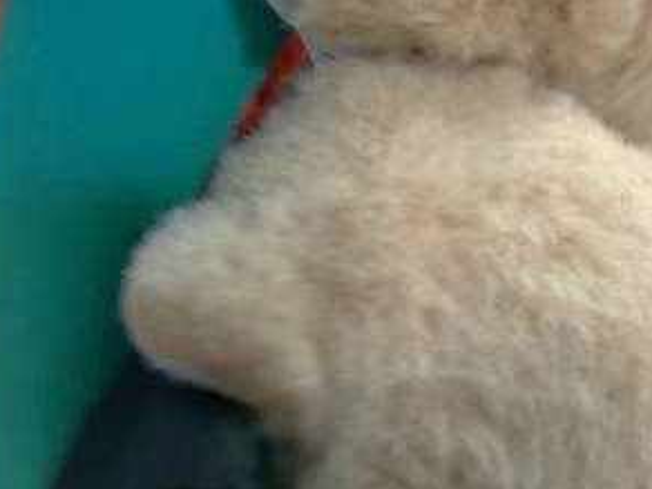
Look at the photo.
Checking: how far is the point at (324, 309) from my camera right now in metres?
0.064 m
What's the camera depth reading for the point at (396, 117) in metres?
0.070 m
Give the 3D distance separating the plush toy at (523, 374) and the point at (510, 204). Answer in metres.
0.013 m
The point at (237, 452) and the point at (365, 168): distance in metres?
0.023 m
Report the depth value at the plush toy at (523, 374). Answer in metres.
0.063 m
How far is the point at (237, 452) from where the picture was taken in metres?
0.067 m
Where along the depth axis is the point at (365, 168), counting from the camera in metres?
0.069 m
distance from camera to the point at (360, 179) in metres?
0.068 m
